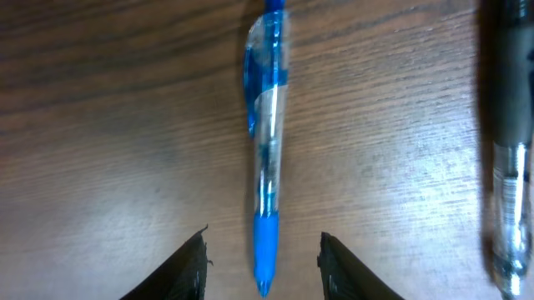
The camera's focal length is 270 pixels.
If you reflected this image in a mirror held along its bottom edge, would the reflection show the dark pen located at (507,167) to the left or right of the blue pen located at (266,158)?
right
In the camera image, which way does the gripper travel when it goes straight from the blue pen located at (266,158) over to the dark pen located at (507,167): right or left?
right
